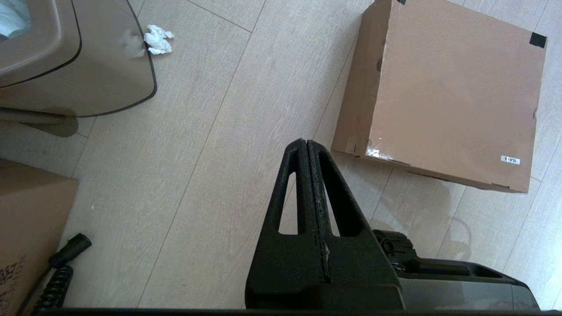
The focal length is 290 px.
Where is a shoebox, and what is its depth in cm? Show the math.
Pixel: (452, 92)
Endpoints: (351, 67), (535, 111)
Apparent span = sqrt((535 - 351)^2 + (111 - 67)^2) = 189 px
Physical span: about 37.5 cm
Depth = focal length * physical span / apparent span = 290 * 37.5 / 189 = 57.5 cm
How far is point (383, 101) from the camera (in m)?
0.50
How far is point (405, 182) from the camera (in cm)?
70.2
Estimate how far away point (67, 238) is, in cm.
58.0
